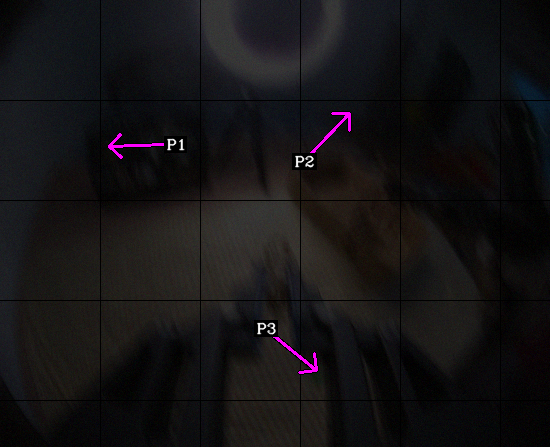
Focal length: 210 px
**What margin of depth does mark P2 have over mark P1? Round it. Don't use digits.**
One hundred seventy centimetres

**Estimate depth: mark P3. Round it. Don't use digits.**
Twenty-one centimetres

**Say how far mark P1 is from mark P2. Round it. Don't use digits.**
Two hundred twenty-three centimetres

